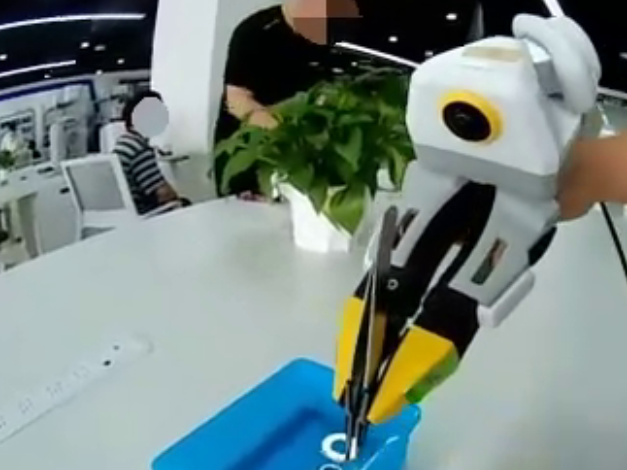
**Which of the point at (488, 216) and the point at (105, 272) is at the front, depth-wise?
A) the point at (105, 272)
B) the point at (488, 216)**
B

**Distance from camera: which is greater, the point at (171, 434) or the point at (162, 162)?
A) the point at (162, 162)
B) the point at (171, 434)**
A

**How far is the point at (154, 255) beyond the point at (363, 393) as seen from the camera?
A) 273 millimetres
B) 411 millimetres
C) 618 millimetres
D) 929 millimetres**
C

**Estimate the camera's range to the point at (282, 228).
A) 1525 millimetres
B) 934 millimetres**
B

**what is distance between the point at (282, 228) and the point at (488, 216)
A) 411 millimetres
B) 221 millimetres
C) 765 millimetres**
C

